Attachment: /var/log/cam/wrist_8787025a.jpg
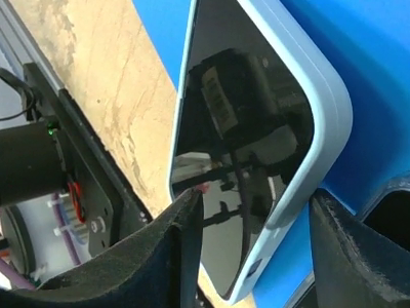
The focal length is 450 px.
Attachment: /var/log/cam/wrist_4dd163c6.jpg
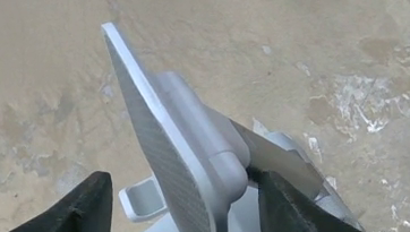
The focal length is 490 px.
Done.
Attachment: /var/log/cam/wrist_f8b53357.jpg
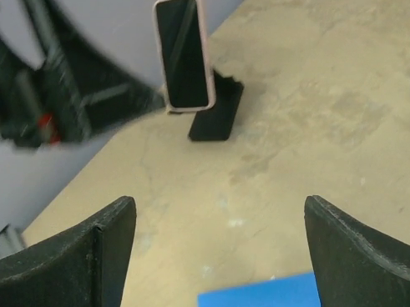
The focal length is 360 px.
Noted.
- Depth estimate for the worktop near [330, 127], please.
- Its depth is about 0.470 m.
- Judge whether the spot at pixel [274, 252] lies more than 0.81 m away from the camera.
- No
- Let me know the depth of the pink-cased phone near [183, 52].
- Its depth is about 0.492 m.
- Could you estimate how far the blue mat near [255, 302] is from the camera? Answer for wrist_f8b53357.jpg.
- The blue mat near [255, 302] sits about 0.372 m away.
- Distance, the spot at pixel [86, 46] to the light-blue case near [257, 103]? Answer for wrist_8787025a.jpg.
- approx 0.228 m
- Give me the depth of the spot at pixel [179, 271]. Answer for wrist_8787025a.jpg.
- The spot at pixel [179, 271] sits about 0.102 m away.
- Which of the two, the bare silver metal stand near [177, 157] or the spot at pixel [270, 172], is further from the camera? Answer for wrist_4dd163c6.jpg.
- That would be the spot at pixel [270, 172].
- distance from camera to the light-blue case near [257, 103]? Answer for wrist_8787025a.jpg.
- I'd say 0.137 m.
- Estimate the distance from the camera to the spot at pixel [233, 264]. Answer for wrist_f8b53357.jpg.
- 0.426 m from the camera.
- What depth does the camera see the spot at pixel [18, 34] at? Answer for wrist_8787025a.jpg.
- Depth: 0.481 m.
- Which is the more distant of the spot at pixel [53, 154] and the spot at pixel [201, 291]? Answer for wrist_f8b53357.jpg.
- The spot at pixel [53, 154] is the farther one.
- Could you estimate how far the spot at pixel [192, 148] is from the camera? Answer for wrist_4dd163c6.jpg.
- Maybe 0.106 m.
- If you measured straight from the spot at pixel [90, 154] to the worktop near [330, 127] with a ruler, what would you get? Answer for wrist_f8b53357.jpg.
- About 0.442 m.
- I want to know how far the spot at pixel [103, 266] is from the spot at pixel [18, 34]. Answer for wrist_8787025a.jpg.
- About 0.454 m apart.
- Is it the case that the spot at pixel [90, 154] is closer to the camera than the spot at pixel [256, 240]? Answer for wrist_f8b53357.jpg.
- No
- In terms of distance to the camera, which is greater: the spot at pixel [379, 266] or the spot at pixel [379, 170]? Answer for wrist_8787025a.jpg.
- That's the spot at pixel [379, 170].
